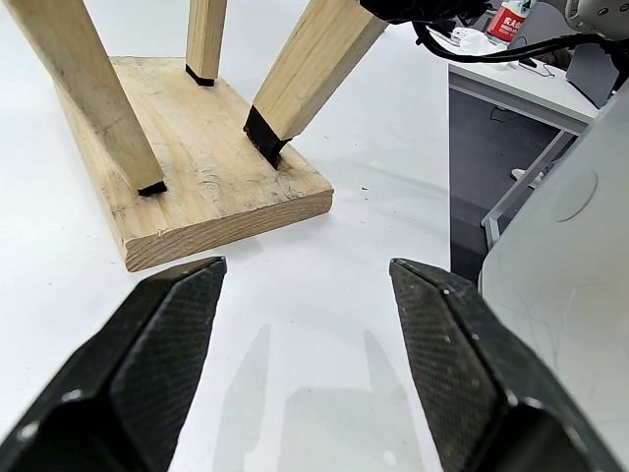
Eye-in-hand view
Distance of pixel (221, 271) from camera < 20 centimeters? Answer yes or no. yes
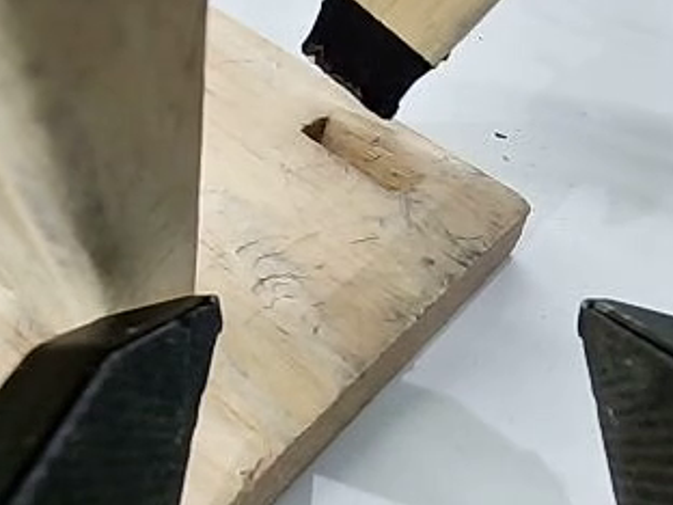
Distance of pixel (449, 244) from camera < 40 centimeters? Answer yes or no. yes
